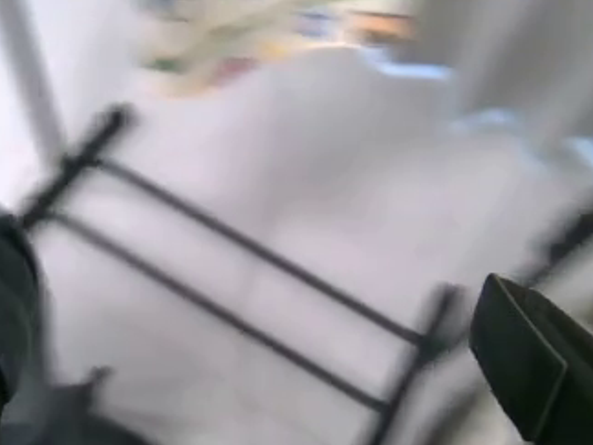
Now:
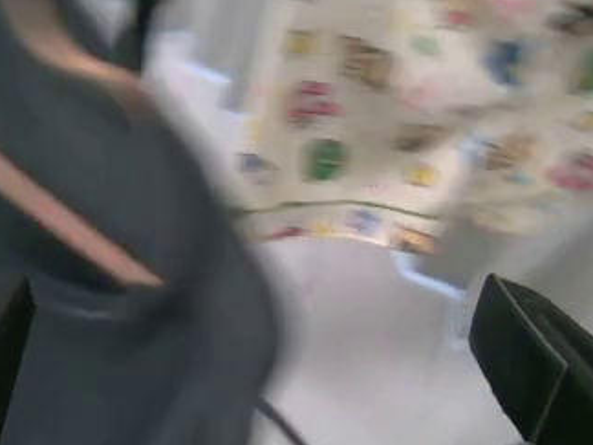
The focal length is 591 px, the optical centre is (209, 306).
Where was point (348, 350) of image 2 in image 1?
[346, 175]
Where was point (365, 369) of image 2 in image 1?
[369, 188]
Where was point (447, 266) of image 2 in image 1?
[430, 49]
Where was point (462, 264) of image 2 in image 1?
[445, 41]
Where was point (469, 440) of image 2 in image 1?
[498, 224]
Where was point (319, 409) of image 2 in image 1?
[335, 247]
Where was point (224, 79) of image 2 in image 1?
out of view
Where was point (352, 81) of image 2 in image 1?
out of view
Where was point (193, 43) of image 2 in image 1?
out of view
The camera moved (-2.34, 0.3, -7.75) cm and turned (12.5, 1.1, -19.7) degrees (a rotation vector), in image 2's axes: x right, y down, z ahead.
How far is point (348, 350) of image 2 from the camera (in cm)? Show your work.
In image 1: (346, 175)
Lens distortion: small
Corrected for the turn = (346, 175) rotated by (-12.5, -1.1, 19.7) degrees = (346, 354)
Shift in y = 354 − 350 = 4 px, too small to triangulate
Estimated depth ≈ 121.9 cm
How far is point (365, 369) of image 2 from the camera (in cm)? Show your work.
In image 1: (369, 188)
Lens distortion: small
Corrected for the turn = (369, 188) rotated by (-12.5, -1.1, 19.7) degrees = (364, 374)
Shift in y = 374 − 369 = 5 px, too small to triangulate
Estimated depth ≈ 120.4 cm
